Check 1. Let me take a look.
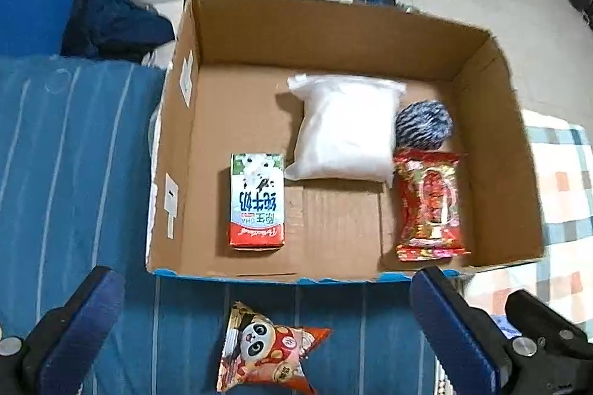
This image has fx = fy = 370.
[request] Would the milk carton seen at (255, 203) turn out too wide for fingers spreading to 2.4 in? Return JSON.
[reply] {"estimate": false}
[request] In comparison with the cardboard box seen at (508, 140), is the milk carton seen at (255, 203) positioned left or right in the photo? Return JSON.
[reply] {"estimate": "left"}
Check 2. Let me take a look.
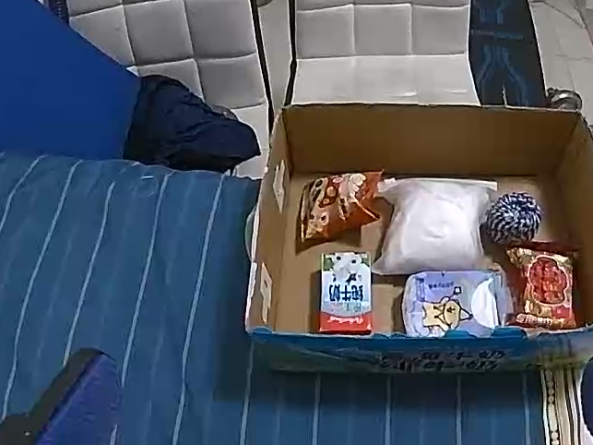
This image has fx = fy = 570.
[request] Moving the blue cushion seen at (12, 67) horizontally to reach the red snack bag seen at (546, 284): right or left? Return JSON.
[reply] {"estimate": "right"}
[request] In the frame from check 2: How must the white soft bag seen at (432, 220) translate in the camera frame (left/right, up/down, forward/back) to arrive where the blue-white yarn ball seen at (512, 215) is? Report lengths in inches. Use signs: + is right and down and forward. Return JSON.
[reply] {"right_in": 3.3, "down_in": -0.2, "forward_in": 0.1}
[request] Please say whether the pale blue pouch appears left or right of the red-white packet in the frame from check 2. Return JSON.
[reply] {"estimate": "right"}
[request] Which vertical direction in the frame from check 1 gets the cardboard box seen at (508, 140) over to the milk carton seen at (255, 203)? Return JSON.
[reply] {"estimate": "down"}
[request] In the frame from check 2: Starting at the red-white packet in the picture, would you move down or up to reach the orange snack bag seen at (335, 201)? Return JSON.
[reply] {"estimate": "up"}
